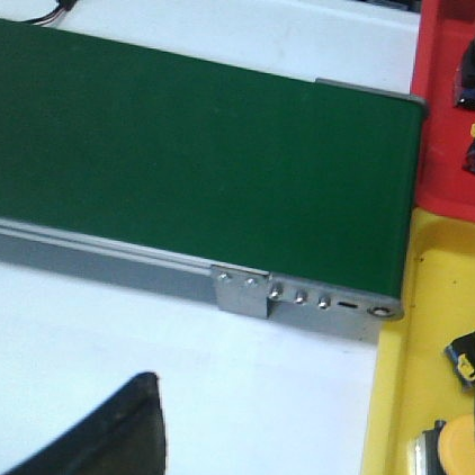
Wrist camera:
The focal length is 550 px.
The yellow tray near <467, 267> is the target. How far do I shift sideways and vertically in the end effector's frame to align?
4.2 inches to the right and 3.0 inches down

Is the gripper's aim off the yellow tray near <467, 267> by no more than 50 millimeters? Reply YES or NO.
NO

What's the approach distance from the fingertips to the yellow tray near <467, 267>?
10.9 inches

